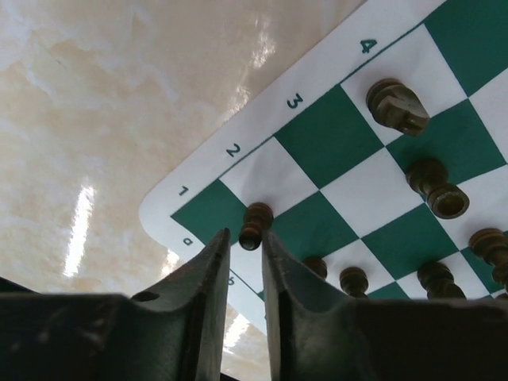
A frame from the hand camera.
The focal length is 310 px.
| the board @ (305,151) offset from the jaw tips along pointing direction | 32mm |
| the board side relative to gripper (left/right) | Right |
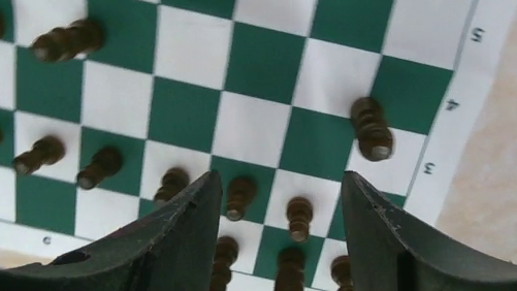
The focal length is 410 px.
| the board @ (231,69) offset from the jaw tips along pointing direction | 75mm |
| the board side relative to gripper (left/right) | Left |
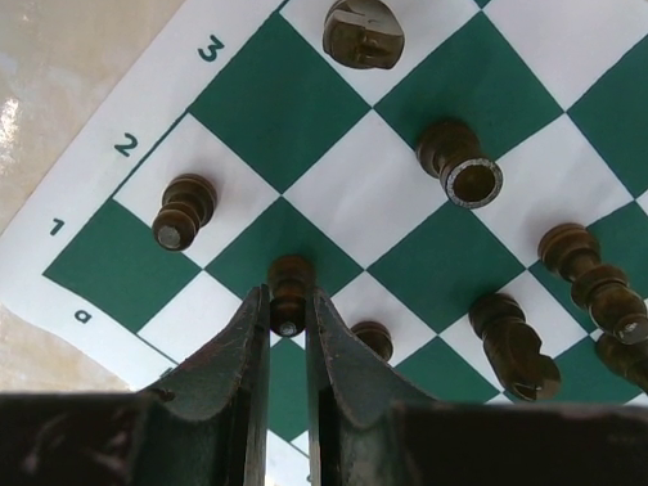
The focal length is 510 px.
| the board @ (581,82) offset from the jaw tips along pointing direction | 38mm |
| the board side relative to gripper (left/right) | Right |
